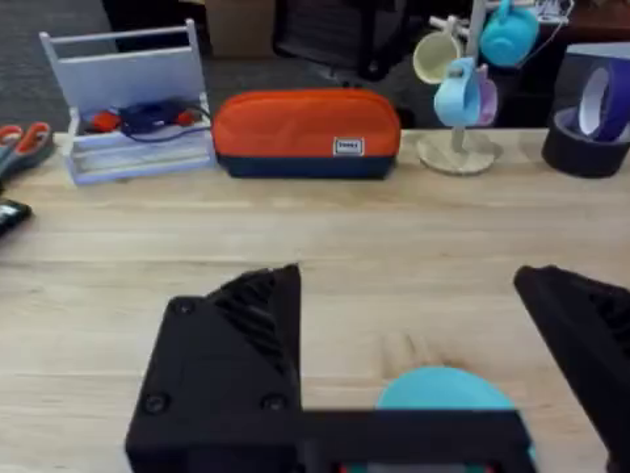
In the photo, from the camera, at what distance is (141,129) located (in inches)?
24.84

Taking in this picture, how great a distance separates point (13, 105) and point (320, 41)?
6.266 ft

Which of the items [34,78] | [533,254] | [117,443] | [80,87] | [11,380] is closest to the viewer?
[117,443]

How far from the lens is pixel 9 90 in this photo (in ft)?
9.371

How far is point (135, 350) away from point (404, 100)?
7.392 feet

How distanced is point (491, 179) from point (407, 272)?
7.98 inches

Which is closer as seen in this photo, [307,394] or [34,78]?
[307,394]

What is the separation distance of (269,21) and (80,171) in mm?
2580

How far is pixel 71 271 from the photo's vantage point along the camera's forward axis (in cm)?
49.4

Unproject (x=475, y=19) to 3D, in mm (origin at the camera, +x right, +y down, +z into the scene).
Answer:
(176, -238, 532)

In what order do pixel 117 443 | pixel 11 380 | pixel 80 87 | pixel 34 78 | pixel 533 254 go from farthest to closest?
1. pixel 34 78
2. pixel 80 87
3. pixel 533 254
4. pixel 11 380
5. pixel 117 443

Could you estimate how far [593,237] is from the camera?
0.526 meters

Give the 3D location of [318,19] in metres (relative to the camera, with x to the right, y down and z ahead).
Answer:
(0.012, -0.864, 1.913)

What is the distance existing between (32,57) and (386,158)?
11.473 feet

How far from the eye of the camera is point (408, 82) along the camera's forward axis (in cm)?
259.3

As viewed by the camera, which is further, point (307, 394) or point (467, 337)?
point (467, 337)

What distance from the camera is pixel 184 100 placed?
680 millimetres

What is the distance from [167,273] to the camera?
1.606 feet

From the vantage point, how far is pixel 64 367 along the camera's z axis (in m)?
0.408

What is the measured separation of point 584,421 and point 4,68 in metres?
3.720

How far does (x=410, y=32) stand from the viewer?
6.266 ft

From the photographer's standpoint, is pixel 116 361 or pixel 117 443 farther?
pixel 116 361

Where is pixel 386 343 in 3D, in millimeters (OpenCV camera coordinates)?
(63, 95, 426)
